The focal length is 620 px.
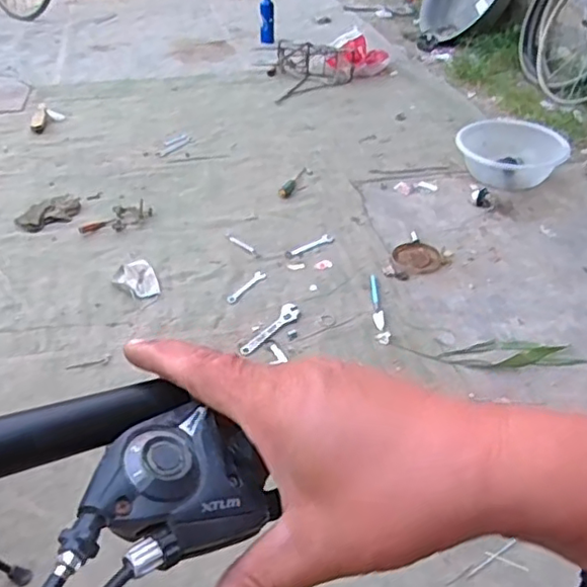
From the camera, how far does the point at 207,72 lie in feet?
8.304

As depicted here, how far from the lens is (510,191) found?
203.2 cm

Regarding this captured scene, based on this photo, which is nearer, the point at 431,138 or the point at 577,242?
the point at 577,242

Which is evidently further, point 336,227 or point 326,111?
point 326,111

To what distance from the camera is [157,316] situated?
1423 mm

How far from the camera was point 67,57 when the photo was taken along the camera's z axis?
262.5cm

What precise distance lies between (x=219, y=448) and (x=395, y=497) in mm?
75

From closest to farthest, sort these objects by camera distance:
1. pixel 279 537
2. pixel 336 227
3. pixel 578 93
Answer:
pixel 279 537, pixel 336 227, pixel 578 93

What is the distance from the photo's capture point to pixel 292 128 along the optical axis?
221.3 centimetres

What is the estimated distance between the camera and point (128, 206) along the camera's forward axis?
1719 mm

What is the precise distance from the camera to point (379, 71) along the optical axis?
2.652 meters

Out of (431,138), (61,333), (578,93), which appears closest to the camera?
(61,333)

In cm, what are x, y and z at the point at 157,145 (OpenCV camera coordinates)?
(-44.5, -48.5, 204.8)

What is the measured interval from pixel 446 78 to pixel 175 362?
2.614 meters

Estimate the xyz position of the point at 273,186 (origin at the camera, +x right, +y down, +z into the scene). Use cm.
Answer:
(-5.9, -32.1, 187.5)

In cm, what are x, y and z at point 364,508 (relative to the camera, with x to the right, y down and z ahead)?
(2.5, 7.7, 22.2)

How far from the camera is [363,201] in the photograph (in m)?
1.833

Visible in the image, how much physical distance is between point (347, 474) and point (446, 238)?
148.7 cm

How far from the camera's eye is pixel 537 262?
162.1 centimetres

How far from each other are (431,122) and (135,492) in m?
2.226

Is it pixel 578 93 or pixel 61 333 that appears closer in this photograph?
pixel 61 333

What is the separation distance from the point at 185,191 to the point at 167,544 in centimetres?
166.9

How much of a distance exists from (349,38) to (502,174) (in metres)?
0.992
